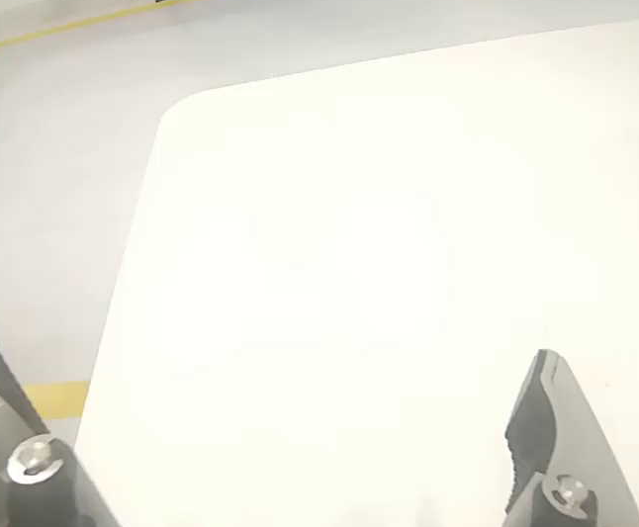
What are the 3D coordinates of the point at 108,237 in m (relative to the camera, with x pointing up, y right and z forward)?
(0.093, -0.746, 1.669)

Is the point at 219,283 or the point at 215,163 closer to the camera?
the point at 219,283

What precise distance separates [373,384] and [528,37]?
0.43 metres

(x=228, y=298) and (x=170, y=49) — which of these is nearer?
(x=228, y=298)

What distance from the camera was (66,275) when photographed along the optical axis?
1577 mm

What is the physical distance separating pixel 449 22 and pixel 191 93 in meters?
1.17

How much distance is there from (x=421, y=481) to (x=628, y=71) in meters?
0.43

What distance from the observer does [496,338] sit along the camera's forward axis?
0.939 ft

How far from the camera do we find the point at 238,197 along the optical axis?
1.380ft

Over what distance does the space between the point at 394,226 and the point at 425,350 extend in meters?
0.11

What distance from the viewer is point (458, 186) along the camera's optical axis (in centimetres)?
38.7

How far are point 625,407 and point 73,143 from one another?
2343mm

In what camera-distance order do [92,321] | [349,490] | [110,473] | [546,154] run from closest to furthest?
1. [349,490]
2. [110,473]
3. [546,154]
4. [92,321]

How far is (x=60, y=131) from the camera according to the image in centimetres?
221.7

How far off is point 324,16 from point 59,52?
1.57 m

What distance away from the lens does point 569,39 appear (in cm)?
51.0

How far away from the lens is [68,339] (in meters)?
1.39

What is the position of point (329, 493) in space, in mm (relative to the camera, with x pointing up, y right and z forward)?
(-119, 6, 233)

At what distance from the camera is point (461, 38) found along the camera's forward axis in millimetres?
2086

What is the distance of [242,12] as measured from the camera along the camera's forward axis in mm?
2672

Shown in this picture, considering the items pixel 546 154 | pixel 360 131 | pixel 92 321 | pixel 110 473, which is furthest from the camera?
pixel 92 321

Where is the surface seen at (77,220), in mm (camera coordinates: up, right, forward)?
(161, -902, 1759)

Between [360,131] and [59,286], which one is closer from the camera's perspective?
[360,131]
